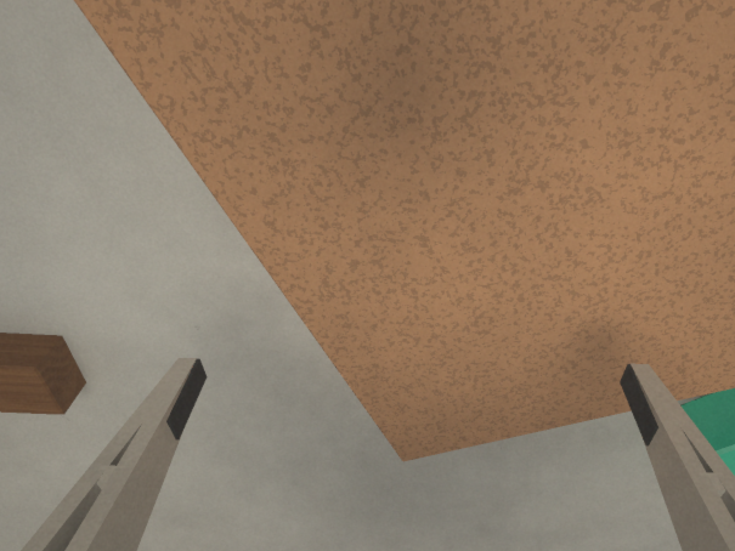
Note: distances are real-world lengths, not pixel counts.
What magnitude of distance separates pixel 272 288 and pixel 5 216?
0.07 metres

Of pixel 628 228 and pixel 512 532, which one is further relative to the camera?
pixel 512 532

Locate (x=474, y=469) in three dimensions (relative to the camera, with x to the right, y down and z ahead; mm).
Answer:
(47, 85, 206)

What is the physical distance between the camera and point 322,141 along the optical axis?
96 millimetres

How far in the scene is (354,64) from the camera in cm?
8.7

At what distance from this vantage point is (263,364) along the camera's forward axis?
6.85 inches

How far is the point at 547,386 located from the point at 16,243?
159mm

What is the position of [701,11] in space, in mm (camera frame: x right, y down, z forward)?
(57, -45, 76)

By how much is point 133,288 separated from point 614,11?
147mm

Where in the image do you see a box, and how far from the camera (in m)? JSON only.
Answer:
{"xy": [531, 180], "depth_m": 0.097}

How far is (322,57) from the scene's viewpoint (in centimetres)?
8.7

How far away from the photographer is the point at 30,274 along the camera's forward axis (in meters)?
0.16

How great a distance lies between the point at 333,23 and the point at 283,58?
0.01 metres

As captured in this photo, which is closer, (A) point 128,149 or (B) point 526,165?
(B) point 526,165

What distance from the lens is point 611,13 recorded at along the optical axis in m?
0.08

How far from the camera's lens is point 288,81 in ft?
0.30

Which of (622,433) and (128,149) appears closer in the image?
(128,149)

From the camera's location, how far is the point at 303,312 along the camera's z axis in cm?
12.4
